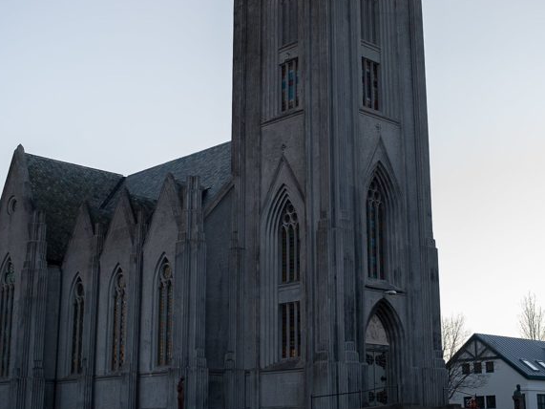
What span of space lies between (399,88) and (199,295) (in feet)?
45.2

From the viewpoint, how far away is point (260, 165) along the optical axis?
42.4 metres

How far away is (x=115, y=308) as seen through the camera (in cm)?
4736

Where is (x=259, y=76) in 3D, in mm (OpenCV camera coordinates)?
(-652, -6219, 43565)

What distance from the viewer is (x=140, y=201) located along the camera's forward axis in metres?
49.2

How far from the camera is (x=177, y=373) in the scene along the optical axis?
4017 centimetres

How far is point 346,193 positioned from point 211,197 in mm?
8475

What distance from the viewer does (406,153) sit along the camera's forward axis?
4237 centimetres

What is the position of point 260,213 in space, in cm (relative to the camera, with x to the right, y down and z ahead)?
(-57, 41, 4168)

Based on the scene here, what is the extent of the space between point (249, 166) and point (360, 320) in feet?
31.2

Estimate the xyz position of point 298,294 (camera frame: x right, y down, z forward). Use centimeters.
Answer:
(113, 393, 3934)

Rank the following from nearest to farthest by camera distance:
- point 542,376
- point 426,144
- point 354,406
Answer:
point 354,406
point 426,144
point 542,376

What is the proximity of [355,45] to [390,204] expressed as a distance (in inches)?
297

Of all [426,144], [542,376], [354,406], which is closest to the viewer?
[354,406]

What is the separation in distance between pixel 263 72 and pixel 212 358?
13.8 meters

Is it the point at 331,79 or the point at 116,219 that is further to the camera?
the point at 116,219

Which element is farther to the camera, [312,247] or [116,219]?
[116,219]

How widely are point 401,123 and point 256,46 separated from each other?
8.11m

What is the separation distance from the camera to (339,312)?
1449 inches

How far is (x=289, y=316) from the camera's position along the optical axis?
39765mm

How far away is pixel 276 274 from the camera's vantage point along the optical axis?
133 ft

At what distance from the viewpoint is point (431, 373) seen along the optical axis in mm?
40601
